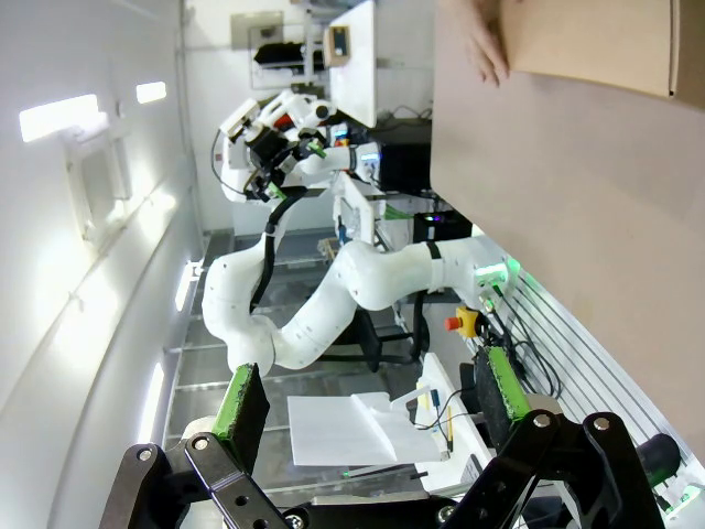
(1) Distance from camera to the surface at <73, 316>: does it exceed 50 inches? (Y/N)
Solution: Y
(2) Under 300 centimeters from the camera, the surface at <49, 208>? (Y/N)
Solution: Y
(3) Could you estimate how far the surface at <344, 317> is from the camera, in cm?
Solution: 87 centimeters
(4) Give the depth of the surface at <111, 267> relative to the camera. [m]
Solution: 3.09 meters
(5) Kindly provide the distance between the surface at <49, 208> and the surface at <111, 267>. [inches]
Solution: 42 inches
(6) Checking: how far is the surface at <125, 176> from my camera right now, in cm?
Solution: 355 centimeters
